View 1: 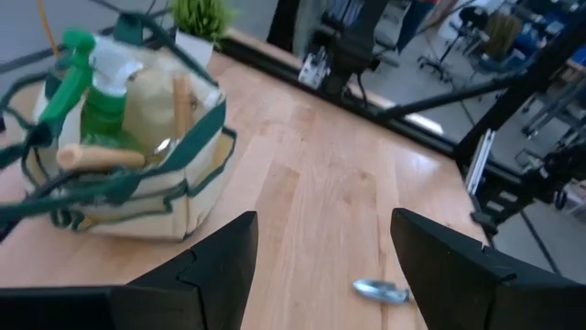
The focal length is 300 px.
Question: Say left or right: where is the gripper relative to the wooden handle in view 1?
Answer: right

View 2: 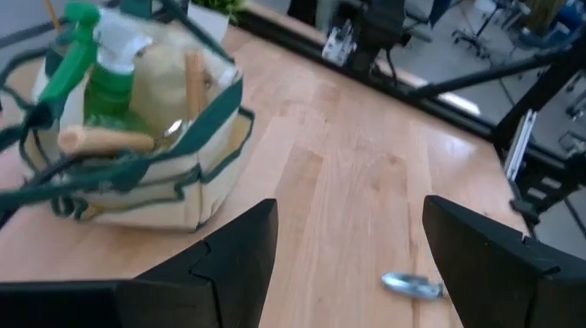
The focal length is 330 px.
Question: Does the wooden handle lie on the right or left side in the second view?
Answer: left

